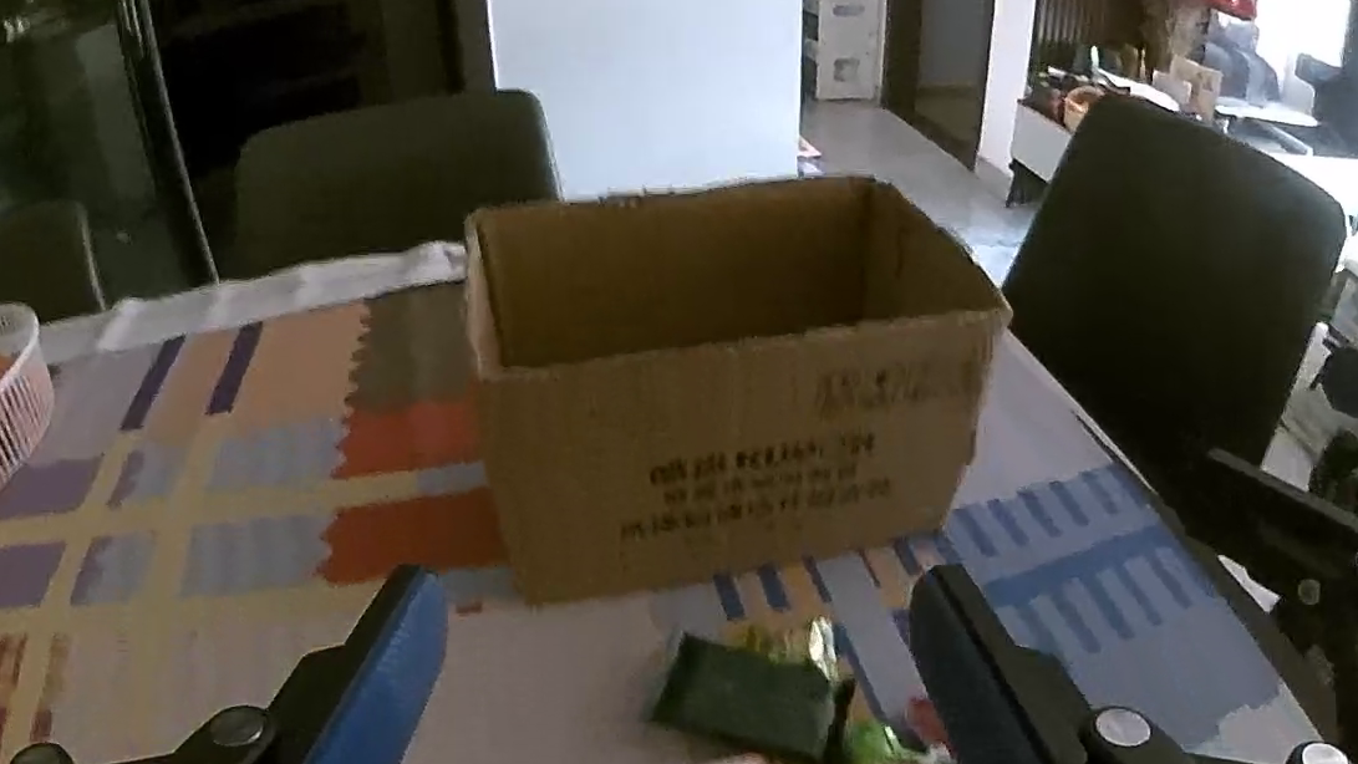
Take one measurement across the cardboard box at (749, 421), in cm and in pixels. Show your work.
True size: about 20.1 cm
Edge pixels: (723, 188), (765, 563)
Size in the image = sqrt((765 - 723)^2 + (563 - 188)^2) = 377 px
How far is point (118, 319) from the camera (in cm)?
63.6
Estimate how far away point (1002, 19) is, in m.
2.348
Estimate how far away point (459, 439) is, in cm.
48.0
